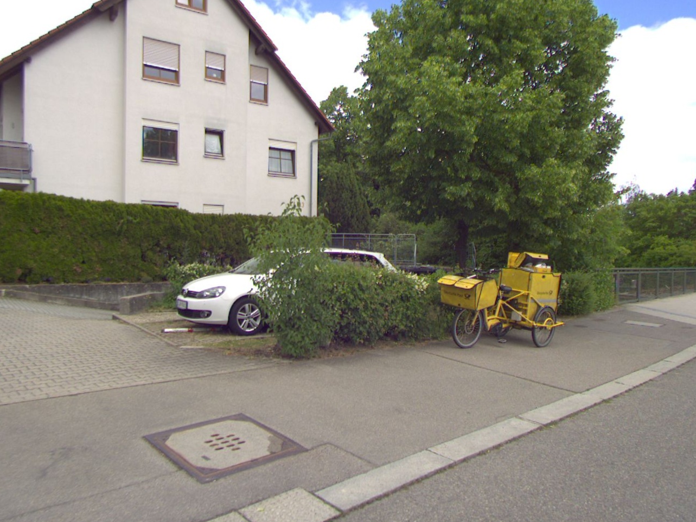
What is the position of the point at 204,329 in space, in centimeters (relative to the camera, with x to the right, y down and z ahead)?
(-245, 112, 898)

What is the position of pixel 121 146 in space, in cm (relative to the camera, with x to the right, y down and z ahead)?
(-769, -375, 1770)

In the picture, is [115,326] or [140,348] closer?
[140,348]

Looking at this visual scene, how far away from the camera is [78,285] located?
14.3 metres

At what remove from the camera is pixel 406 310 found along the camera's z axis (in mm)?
8200

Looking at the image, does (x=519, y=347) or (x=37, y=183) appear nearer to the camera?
(x=519, y=347)

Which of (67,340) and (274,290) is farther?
(67,340)

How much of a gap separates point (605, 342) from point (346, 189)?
1809 centimetres

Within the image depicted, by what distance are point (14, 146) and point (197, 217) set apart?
5721 mm

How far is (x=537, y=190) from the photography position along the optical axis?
393 inches

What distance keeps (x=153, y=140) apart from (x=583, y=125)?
13260 mm

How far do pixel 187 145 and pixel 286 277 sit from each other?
44.7ft

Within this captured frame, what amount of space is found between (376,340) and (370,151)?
5.63 meters

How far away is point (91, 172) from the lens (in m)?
17.2

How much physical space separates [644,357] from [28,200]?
1426cm

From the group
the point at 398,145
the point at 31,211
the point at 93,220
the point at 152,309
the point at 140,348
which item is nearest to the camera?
the point at 140,348

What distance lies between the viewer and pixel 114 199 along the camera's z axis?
17592mm

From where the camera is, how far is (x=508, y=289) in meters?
9.11

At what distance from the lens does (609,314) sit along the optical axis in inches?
549

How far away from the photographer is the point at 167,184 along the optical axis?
18304 millimetres

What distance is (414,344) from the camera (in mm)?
8301

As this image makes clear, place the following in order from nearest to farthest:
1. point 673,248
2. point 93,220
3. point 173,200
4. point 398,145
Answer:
point 398,145
point 93,220
point 173,200
point 673,248

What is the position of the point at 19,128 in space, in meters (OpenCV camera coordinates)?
(-10.82, -4.20, 16.87)
